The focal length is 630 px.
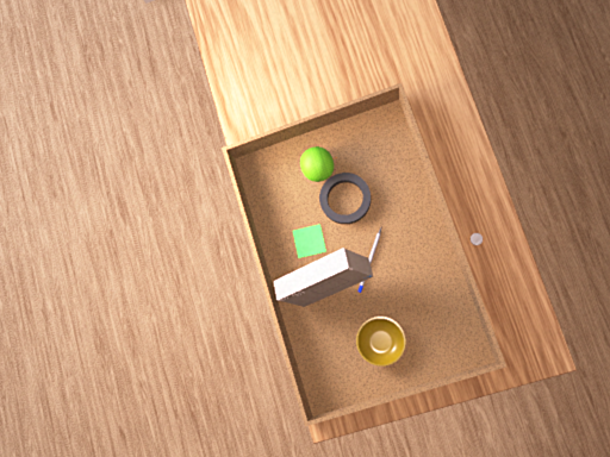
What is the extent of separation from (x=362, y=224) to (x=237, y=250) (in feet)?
2.95

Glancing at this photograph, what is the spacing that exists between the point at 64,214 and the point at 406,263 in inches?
57.70

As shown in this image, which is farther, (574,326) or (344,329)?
(574,326)

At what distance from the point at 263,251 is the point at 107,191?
3.673ft

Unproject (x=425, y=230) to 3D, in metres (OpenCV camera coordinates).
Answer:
(0.252, 0.004, 1.335)

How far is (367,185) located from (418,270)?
212 mm

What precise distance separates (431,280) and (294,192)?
1.139 ft

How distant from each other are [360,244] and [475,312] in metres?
0.27

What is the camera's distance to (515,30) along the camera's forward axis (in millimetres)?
2153

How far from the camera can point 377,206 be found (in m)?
1.36

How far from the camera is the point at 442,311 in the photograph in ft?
4.28

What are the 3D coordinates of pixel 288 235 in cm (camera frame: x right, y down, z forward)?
(-3.5, 1.4, 137.8)

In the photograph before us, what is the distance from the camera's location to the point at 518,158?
2.08 meters

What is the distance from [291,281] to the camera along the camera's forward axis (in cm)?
126.1

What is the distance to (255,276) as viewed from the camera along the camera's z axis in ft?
7.07

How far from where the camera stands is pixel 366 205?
1.34 metres

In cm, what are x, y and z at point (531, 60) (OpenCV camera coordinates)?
(74.9, -55.7, 212.9)

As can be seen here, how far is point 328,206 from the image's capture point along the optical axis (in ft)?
4.43

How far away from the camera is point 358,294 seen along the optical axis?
1.34m
